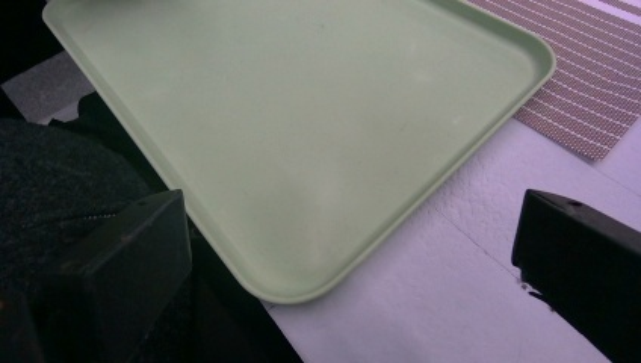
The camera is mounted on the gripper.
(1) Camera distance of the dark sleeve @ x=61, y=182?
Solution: ~0.198 m
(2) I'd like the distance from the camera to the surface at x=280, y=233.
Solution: ~0.190 m
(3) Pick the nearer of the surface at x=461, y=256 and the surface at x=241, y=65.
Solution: the surface at x=461, y=256
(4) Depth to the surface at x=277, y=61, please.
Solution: ~0.264 m
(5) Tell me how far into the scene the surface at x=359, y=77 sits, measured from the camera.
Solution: ~0.248 m
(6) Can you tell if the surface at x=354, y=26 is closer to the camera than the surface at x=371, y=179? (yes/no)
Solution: no
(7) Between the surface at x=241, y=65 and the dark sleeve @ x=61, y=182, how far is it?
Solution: ~0.148 m
